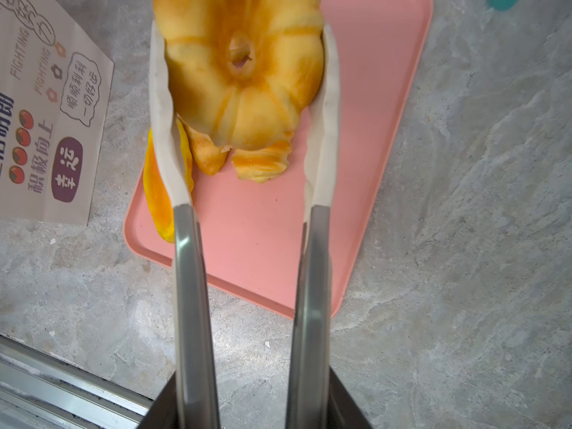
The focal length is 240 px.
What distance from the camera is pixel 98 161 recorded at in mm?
292

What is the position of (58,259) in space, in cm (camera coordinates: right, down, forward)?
(-29.9, 5.4, 27.4)

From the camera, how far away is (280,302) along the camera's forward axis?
0.272m

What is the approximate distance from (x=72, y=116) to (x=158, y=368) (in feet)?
0.973

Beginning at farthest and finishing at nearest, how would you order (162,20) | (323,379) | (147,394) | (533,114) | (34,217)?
(533,114), (147,394), (34,217), (162,20), (323,379)

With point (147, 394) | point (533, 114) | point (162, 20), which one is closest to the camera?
point (162, 20)

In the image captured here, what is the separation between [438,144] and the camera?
302 millimetres

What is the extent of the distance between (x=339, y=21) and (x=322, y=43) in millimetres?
252

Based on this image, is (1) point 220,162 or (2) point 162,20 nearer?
(2) point 162,20

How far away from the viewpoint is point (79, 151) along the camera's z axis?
0.877 feet

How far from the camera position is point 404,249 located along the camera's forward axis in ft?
0.937

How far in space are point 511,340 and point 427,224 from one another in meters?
0.135

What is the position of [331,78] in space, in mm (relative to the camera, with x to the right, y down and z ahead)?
(18, -52, 108)

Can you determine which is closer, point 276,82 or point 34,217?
point 276,82

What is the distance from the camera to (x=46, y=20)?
224 mm

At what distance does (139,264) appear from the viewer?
0.276 meters

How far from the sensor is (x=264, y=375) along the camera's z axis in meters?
0.262

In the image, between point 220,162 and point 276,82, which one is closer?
point 276,82

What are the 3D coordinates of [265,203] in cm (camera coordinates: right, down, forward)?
(-2.6, -1.0, 28.5)

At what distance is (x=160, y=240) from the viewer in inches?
10.90

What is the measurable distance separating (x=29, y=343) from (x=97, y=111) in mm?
295

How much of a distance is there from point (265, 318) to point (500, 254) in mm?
260

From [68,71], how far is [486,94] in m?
0.466
